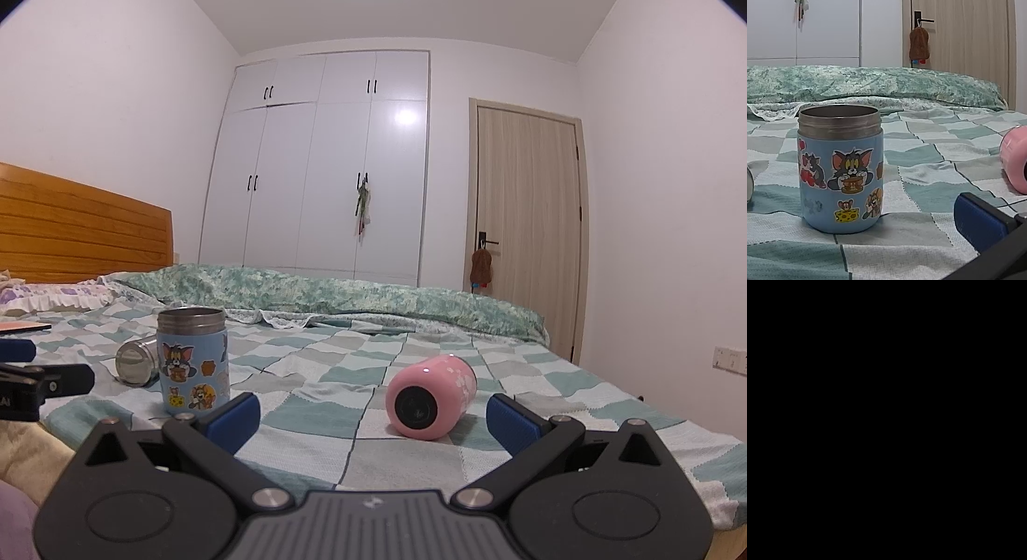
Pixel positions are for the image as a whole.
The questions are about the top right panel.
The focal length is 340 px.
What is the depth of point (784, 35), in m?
2.26
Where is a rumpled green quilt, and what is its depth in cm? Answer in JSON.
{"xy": [781, 82], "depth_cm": 119.0}
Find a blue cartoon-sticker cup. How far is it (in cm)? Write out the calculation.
Pixel: (841, 168)
Edges: (798, 168), (883, 168)
Span in the image = 883 - 798 = 85 px
True span ≈ 7.8 cm
Distance = focal length · true span / span in the image = 340 · 7.8 / 85 = 31.2 cm
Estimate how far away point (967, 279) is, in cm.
6.5
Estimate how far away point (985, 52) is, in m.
2.38
